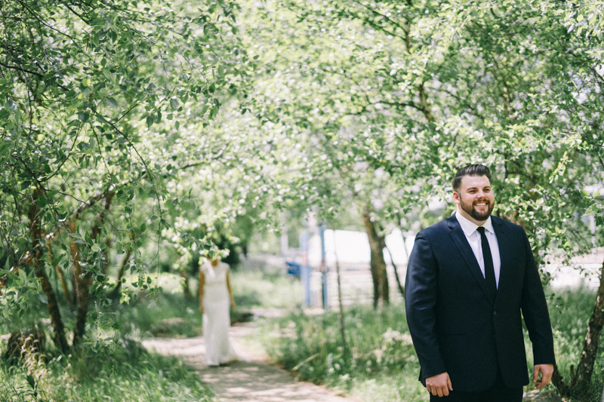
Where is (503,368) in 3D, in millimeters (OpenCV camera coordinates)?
(1149, 954, 2791)

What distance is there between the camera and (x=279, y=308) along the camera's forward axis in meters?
18.2

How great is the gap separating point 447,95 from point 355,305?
7.98 m

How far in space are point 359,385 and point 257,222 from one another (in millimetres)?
2428

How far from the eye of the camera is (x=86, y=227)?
8.09 m

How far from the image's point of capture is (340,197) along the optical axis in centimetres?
686

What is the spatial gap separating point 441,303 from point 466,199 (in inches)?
25.0

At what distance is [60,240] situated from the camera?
2.87 metres

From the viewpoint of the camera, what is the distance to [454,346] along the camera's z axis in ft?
9.27

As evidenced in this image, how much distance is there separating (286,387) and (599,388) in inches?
148

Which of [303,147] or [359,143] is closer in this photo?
[359,143]

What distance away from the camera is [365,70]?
5.82 meters

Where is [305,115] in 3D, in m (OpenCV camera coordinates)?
(0.04, -1.04, 5.99)

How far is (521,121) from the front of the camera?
14.6 feet

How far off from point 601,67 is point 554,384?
2.80 meters

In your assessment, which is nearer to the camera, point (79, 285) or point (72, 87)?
point (72, 87)

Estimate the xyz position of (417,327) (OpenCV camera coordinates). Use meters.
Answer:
(0.66, 0.72, 2.78)

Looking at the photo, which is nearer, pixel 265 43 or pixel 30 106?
pixel 30 106

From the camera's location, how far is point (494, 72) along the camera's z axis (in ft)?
16.8

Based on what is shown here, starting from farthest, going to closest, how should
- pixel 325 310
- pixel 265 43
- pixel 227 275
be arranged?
pixel 325 310, pixel 227 275, pixel 265 43

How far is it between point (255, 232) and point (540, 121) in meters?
9.02

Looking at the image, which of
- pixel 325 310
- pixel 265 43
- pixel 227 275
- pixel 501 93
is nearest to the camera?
pixel 501 93

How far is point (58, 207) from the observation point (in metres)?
3.29
